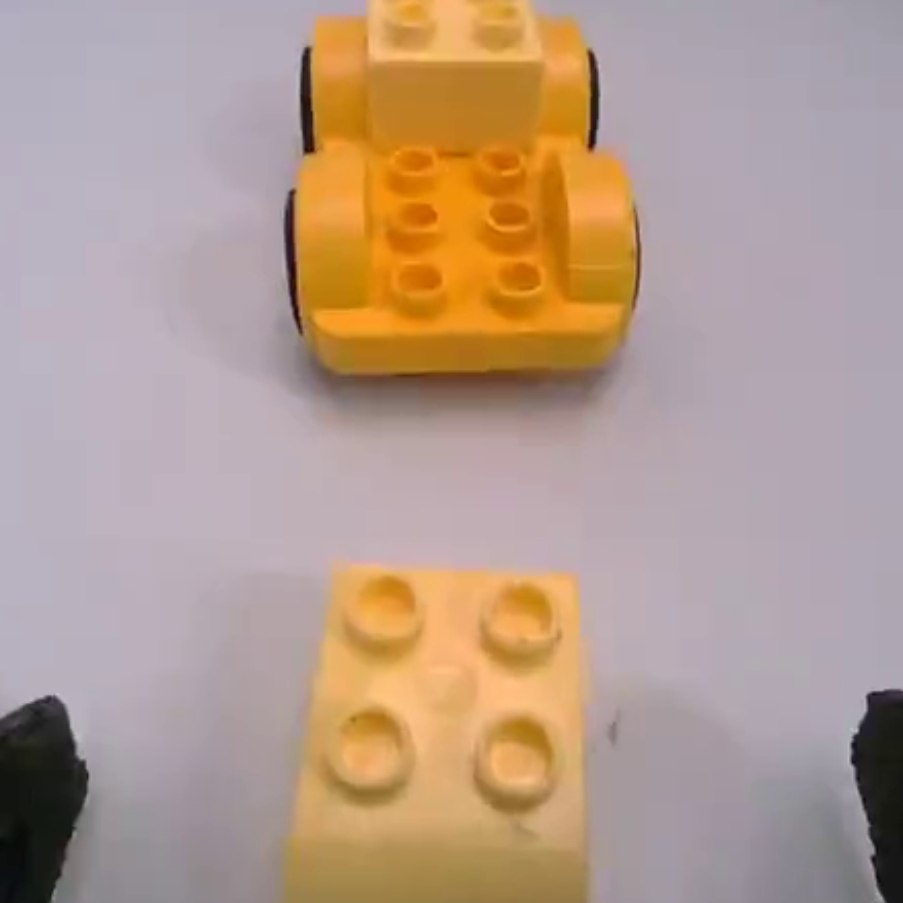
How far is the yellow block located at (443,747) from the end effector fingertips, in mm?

9

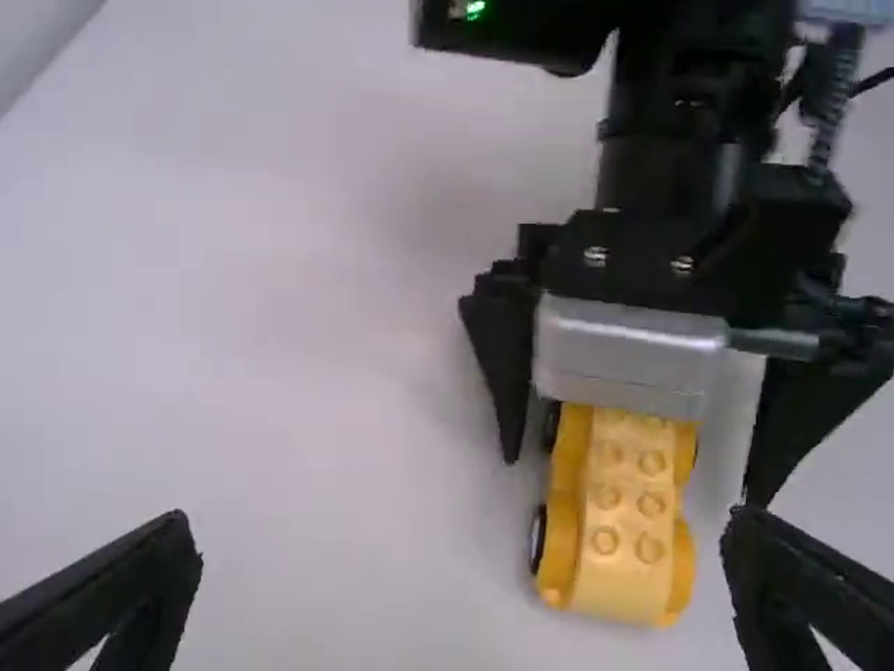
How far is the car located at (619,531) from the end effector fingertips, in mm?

119

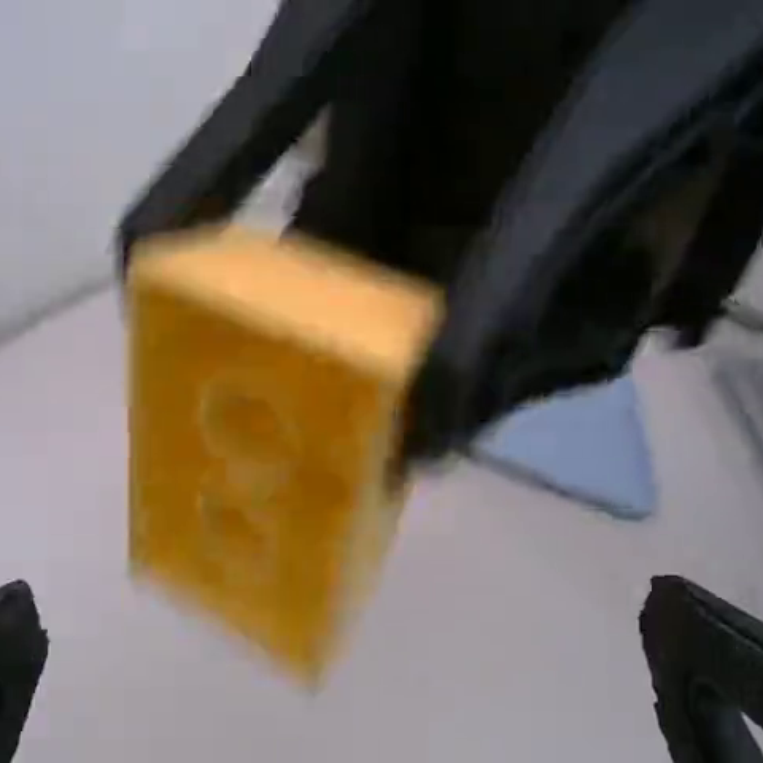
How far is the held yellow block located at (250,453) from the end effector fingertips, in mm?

44

